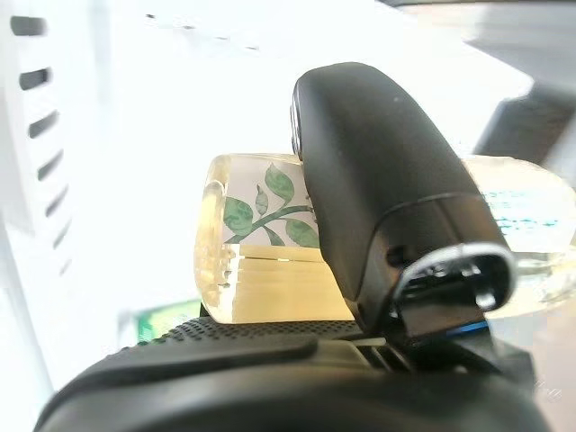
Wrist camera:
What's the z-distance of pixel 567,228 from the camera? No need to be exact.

It's about 8cm away.

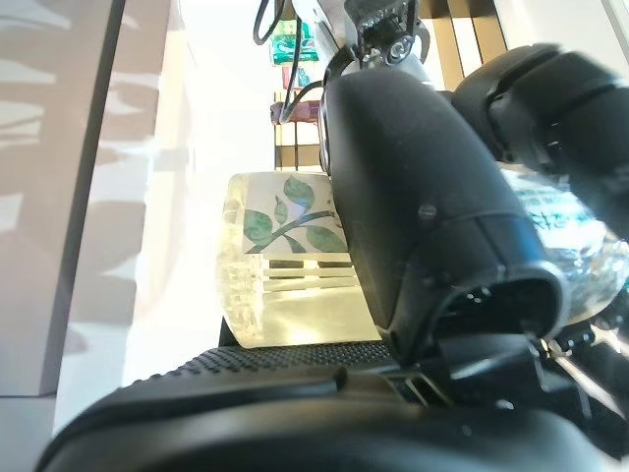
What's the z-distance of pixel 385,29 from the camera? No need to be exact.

It's about 17cm away.

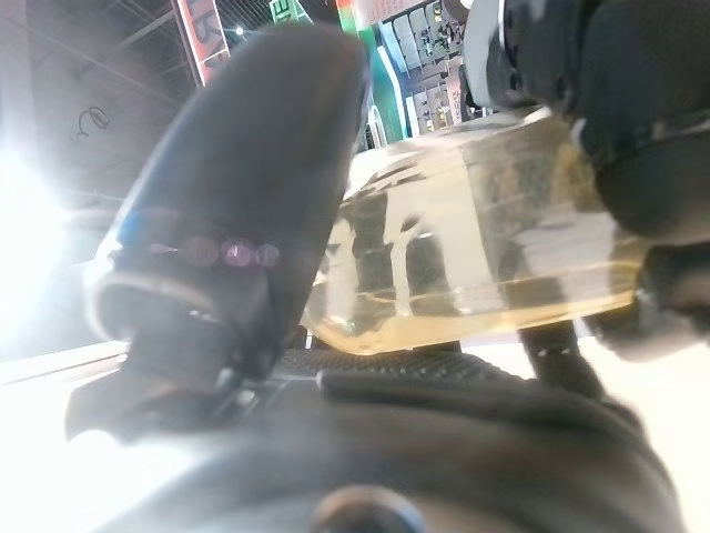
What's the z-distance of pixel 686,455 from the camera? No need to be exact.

It's about 19cm away.

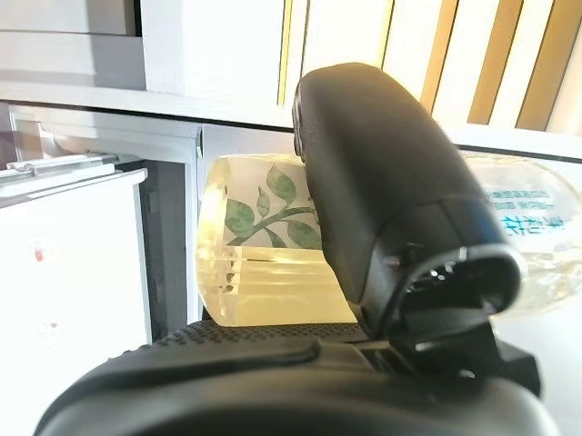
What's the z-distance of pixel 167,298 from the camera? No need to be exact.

It's about 50cm away.

